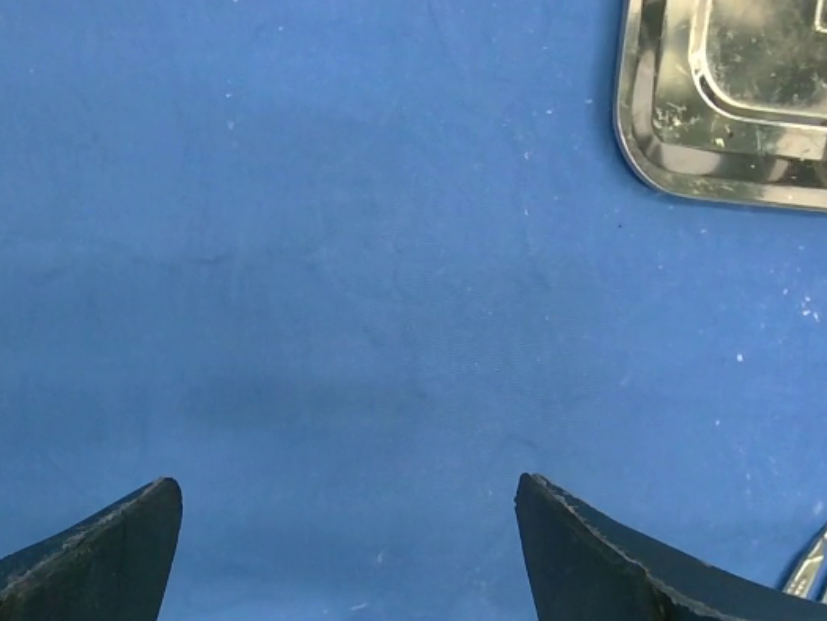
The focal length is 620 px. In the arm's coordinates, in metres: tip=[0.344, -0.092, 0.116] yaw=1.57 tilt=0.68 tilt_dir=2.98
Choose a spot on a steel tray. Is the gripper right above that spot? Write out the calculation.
Steel tray: pixel (689, 166)
Spot straight below the gripper: (327, 404)
Gap right in the image ≈ 0.145 m
Gap up in the image ≈ 0.094 m
Image right, in the arm's axes = (cos(yaw), sin(yaw)) = (cos(1.57), sin(1.57)) = (0.001, 1.000)
Image up, in the arm's axes = (-sin(yaw), cos(yaw)) = (-1.000, 0.001)
Move = gap right · image right + gap up · image up = 0.145 · (0.001, 1.000) + 0.094 · (-1.000, 0.001) = (-0.094, 0.145) m
New position = tip + move = (0.344, -0.092) + (-0.094, 0.145) = (0.250, 0.053) m
Distance to move = √((-0.094)² + 0.145²) = 0.173 m
Lined up (within 0.02 m)? 0.173 ≥ 0.02, so no
